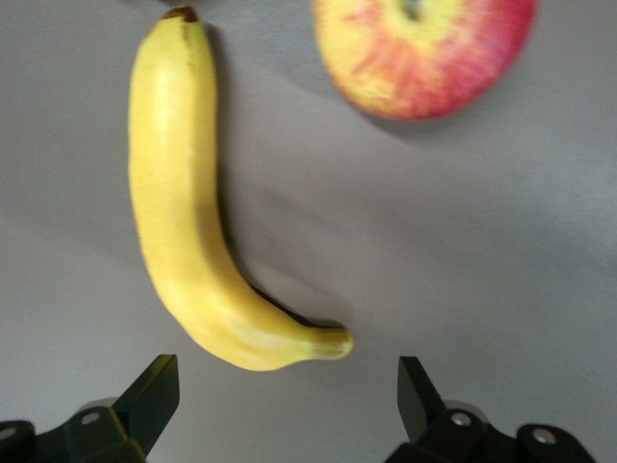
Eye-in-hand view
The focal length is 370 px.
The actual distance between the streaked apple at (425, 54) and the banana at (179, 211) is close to 5 inches.
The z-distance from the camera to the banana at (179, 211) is 7 inches.
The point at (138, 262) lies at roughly 9 inches from the camera.
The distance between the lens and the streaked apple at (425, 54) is 5 inches.
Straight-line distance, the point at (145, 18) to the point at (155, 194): 4 inches.
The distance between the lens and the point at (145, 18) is 7 inches.
